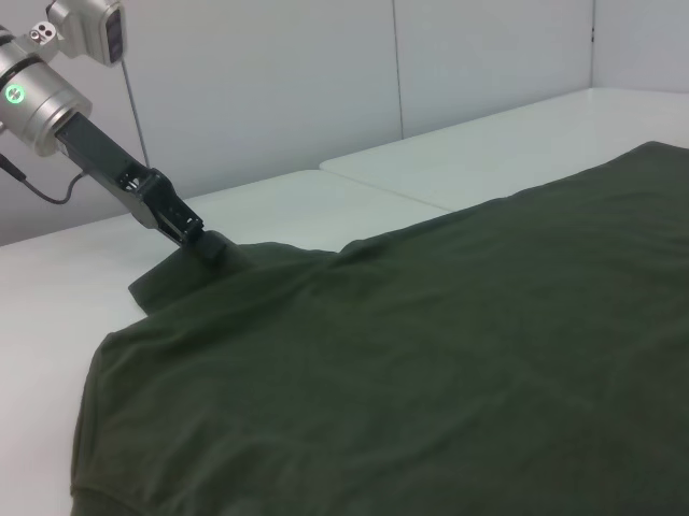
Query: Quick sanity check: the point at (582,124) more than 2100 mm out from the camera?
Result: No.
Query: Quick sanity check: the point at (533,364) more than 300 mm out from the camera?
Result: Yes.
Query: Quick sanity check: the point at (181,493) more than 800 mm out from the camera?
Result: No.
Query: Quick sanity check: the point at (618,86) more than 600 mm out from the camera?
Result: Yes.
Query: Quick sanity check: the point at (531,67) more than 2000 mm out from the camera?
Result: No.
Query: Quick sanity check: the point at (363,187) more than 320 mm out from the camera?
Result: Yes.
